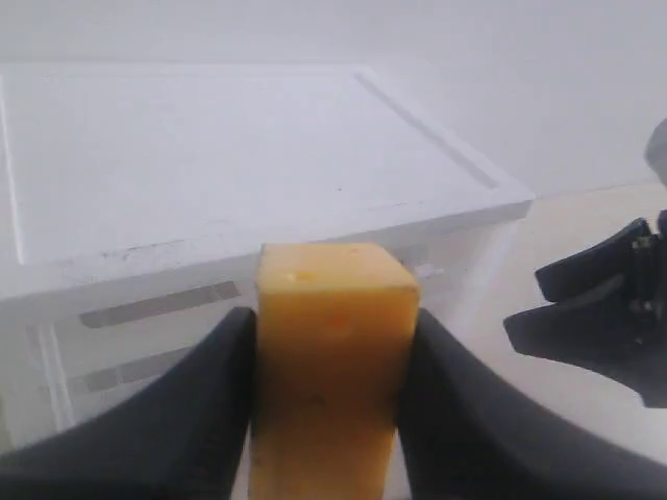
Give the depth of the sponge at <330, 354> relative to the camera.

107 millimeters.

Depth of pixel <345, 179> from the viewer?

364 millimeters.

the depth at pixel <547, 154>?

789 millimeters.

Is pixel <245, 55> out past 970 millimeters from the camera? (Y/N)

N.

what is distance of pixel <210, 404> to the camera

76 millimeters.

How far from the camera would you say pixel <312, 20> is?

471 millimeters.

